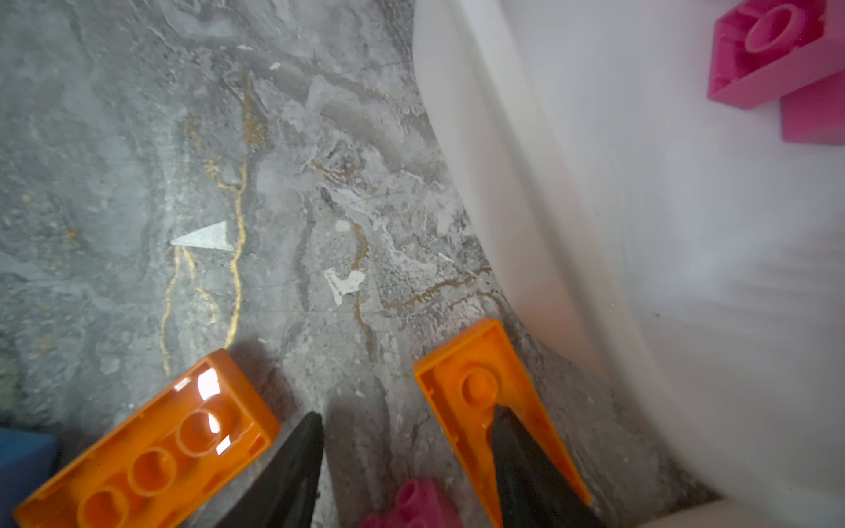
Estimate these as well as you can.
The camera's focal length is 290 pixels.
If the gripper drifted off the pink lego near column 424, row 508 and ended up over the orange lego near column 171, row 455, which way did it drift, right or left?
Answer:
left
When swapping the pink lego near column 424, row 508 and the orange lego near column 171, row 455, which object travels toward the left of the frame: the pink lego near column 424, row 508 or the orange lego near column 171, row 455?
Answer:
the pink lego
